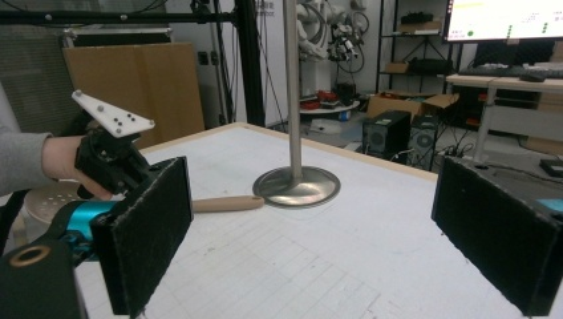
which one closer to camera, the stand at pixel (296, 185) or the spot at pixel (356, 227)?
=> The spot at pixel (356, 227).
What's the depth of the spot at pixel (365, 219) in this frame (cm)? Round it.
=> 39 centimeters.
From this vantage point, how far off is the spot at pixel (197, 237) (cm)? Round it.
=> 38 centimeters.
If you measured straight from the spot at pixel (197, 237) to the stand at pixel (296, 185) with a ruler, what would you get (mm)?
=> 178 millimeters.
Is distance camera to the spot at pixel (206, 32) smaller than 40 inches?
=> No.
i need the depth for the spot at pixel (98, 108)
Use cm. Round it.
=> 34 centimeters.
